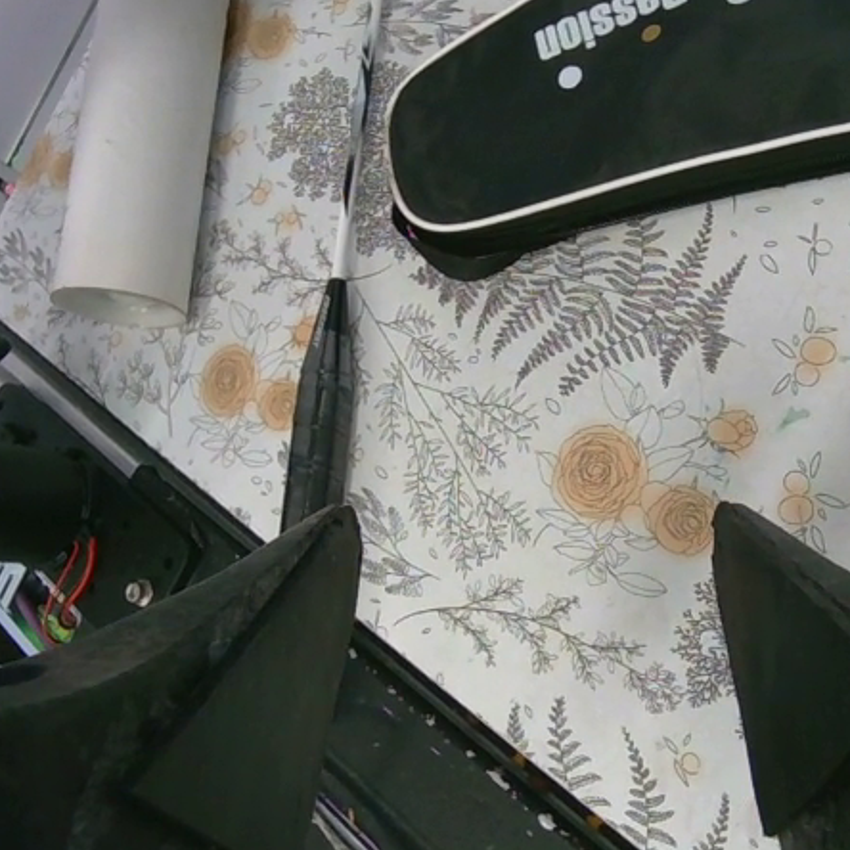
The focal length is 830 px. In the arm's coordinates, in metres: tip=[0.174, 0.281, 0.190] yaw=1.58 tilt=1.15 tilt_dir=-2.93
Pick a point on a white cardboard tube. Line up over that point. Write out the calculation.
White cardboard tube: at (121, 280)
Going straight down, the gripper lands at: (744, 570)
Error right in the image ≈ -0.282 m
Error up in the image ≈ 0.147 m
Image right, in the arm's axes = (cos(yaw), sin(yaw)) = (cos(1.58), sin(1.58)) = (-0.009, 1.000)
Image up, in the arm's axes = (-sin(yaw), cos(yaw)) = (-1.000, -0.009)
Move = error right * image right + error up * image up = -0.282 * (-0.009, 1.000) + 0.147 * (-1.000, -0.009) = (-0.144, -0.283) m
New position = tip + move = (0.174, 0.281) + (-0.144, -0.283) = (0.030, -0.002) m
Distance to move = sqrt((-0.144)^2 + (-0.283)^2) = 0.318 m
Lined up before moving (within 0.02 m)? 0.318 >= 0.02, so no
